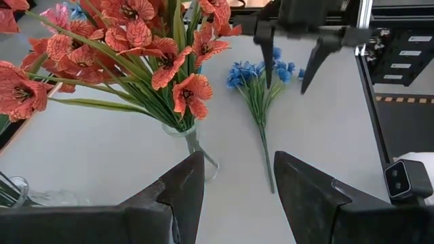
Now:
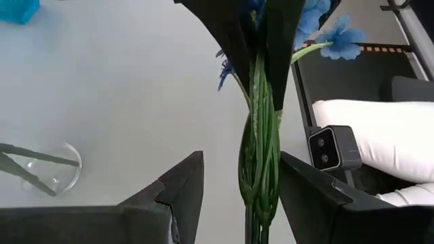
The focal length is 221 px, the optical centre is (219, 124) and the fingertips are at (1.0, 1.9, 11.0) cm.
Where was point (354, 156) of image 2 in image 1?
[426, 185]
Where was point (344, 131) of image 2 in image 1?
[415, 164]
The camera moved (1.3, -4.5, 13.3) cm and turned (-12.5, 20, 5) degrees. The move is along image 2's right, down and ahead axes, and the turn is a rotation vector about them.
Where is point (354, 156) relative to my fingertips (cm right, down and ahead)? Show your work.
In image 1: (426, 185)
Lens distortion: small
With the camera's turn undone = (426, 185) rotated by (12.5, -20, -5) degrees = (312, 117)
Disparity in x = 312 - 354 = -42 px
Pixels from centre = 312 - 219 = 93 px
Depth = (focal length × move right - pixels from centre × move ahead) / disparity = (221 × 1.3 - 93 × 13.3) / (-42) = (287.3 - 1236.9) / (-42) = -949.6 / (-42) = 22.6 cm
Right of the camera ≈ 14.0 cm
Down from the camera ≈ 3.4 cm
Offset = (right, down, depth) - fingertips = (14.0, 3.4, 22.6) - (1.0, 1.9, 11.0) = (13.0, 1.5, 11.6) cm
Is that point where the fingertips would close? no
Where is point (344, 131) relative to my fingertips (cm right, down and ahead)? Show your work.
In image 1: (415, 164)
Lens distortion: small
With the camera's turn undone = (415, 164) rotated by (12.5, -20, -5) degrees = (306, 101)
Disparity in x = 306 - 344 = -38 px
Pixels from centre = 306 - 219 = 87 px
Depth = (focal length × move right - pixels from centre × move ahead) / disparity = (221 × 1.3 - 87 × 13.3) / (-38) = (287.3 - 1157.1) / (-38) = -869.8 / (-38) = 22.9 cm
Right of the camera ≈ 13.1 cm
Down from the camera ≈ 0.7 cm
Offset = (right, down, depth) - fingertips = (13.1, 0.7, 22.9) - (1.0, 1.9, 11.0) = (12.1, -1.2, 11.9) cm
Is that point where the fingertips would close? no
